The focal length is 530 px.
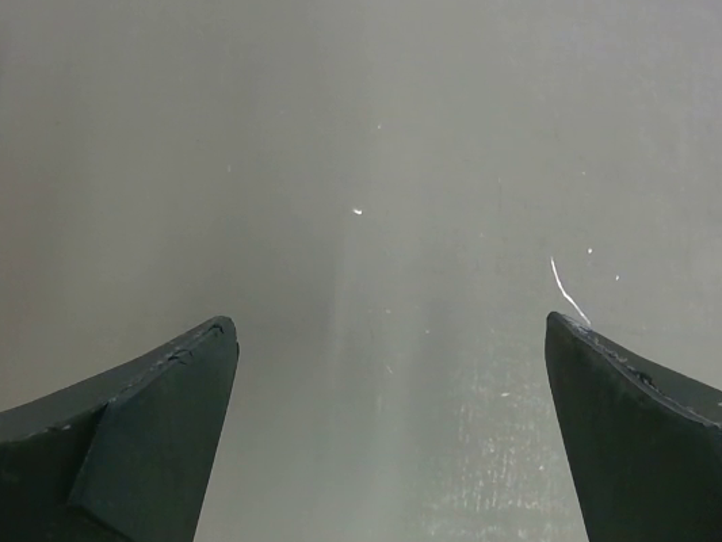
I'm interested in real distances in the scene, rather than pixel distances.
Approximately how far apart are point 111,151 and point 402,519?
0.748 ft

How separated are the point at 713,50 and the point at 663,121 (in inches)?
2.63

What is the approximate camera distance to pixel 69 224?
0.256 metres

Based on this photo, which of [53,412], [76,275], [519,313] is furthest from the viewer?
[519,313]

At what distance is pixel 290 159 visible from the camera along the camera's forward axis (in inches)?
10.82

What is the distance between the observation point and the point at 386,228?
275 millimetres

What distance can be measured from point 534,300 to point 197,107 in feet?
0.666

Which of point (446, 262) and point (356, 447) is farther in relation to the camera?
point (446, 262)

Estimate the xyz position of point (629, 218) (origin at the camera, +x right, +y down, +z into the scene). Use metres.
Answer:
(0.153, -0.030, 0.294)

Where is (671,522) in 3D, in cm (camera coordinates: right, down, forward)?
(4.8, 3.9, 8.0)

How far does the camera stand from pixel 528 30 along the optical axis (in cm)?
30.7

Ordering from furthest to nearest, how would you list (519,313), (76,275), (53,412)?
(519,313), (76,275), (53,412)

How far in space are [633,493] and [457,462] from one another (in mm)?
175

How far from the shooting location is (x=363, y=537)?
0.814ft

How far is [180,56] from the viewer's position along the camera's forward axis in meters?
0.277

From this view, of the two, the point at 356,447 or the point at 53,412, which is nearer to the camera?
the point at 53,412

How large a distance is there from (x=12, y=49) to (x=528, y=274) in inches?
11.30

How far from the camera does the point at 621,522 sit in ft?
0.320

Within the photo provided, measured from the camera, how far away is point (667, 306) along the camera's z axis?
288 millimetres

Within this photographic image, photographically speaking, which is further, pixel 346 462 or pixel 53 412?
pixel 346 462

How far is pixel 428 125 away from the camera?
0.288 metres

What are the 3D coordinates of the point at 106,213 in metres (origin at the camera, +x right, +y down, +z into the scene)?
(-0.123, -0.028, 0.259)

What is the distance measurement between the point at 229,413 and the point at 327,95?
170 mm
